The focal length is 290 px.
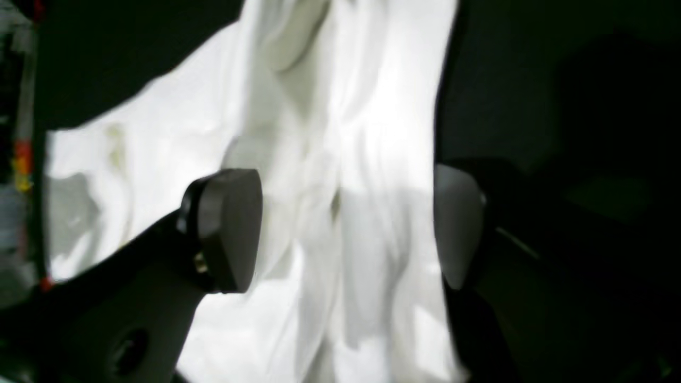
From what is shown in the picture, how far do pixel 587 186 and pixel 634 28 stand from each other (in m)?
0.050

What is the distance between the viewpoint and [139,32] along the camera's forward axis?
0.223 m

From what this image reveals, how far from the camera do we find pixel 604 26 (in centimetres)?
9.1

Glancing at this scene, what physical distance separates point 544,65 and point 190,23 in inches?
8.10

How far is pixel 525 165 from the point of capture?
0.103 meters

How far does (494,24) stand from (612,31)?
0.035 metres

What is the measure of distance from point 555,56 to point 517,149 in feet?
0.108

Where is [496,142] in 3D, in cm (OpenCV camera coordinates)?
(5.7, -1.8, 10.8)

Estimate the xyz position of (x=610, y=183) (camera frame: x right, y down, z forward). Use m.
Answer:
(0.085, -0.003, 0.091)

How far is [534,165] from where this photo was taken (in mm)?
102

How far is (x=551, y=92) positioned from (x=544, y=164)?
25 millimetres

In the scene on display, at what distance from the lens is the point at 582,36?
94mm

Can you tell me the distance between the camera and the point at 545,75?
10.0 cm

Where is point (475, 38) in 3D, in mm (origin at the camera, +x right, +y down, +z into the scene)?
(51, -58, 110)

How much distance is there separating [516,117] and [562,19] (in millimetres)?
34

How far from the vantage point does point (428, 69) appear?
4.51 inches

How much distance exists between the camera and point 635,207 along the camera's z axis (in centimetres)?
8.8

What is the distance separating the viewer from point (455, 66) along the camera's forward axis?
114mm
